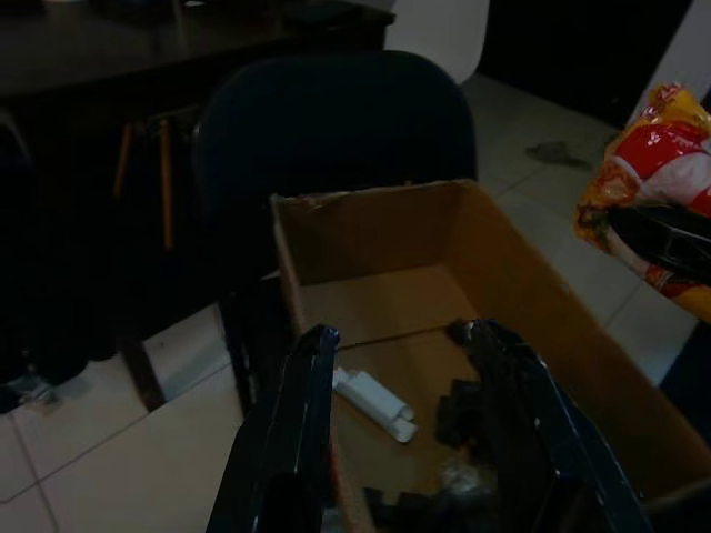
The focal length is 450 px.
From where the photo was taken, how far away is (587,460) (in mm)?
67

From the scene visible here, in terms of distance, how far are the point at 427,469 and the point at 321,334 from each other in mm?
474

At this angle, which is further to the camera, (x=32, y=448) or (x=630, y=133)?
(x=32, y=448)

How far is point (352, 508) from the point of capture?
31.9cm

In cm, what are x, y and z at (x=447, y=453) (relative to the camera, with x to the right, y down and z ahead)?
(9.8, 21.8, 52.6)

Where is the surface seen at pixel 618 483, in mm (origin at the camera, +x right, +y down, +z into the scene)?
(36, 31, 64)

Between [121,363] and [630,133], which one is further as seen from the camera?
[121,363]

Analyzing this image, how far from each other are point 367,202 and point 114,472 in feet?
2.313

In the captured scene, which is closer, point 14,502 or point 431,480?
point 431,480

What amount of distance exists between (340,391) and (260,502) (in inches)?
20.63

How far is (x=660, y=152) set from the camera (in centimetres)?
23.0

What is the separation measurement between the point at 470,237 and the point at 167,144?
0.798 metres

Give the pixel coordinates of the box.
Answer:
(367,229)

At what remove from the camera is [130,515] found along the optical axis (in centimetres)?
80.1

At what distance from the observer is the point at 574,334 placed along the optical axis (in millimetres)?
499

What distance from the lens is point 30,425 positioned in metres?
0.894

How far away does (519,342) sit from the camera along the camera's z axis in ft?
0.305

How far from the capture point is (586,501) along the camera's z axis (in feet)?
0.210
